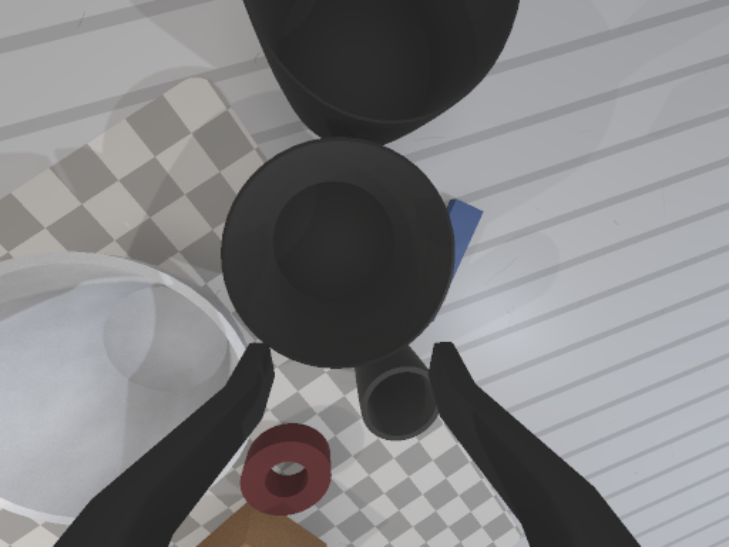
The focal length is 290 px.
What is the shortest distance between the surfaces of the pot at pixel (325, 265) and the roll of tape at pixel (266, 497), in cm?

10.1

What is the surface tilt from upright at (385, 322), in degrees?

8

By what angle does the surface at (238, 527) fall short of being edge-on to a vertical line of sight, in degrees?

0

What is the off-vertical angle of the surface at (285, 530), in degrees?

0

